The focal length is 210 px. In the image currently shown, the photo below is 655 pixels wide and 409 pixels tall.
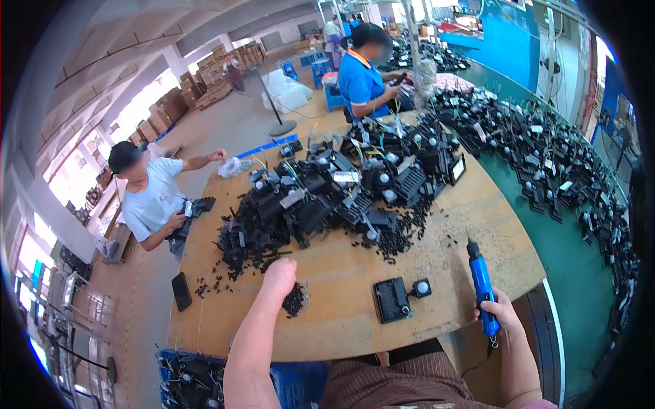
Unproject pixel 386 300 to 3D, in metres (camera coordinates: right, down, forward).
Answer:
(0.144, 0.217, 0.448)

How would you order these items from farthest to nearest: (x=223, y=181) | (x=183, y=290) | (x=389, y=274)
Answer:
1. (x=223, y=181)
2. (x=183, y=290)
3. (x=389, y=274)

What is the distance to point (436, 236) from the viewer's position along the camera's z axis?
0.526m

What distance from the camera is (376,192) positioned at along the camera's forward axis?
0.666 m

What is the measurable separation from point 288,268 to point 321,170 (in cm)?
32.7

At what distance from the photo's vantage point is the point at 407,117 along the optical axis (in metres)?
0.882

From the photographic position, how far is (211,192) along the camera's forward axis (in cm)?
95.1

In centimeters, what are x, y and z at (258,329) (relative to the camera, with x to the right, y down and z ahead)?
(-12.8, 23.4, 34.2)

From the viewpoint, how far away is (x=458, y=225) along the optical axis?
0.522 m

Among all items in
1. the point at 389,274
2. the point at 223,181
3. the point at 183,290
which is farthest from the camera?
the point at 223,181

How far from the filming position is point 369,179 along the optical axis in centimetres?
64.1

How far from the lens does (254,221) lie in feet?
2.164

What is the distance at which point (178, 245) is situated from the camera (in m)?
1.012

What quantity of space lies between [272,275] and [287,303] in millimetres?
112

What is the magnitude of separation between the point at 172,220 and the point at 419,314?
3.804ft

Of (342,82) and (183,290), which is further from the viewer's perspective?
(342,82)

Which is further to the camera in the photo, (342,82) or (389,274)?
(342,82)

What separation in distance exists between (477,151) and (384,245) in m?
0.576

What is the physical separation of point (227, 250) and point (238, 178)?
17.92 inches

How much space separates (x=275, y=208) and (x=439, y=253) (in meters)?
0.494

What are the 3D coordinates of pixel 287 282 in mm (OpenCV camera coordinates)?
(-87, 170, 454)

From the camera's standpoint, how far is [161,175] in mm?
924
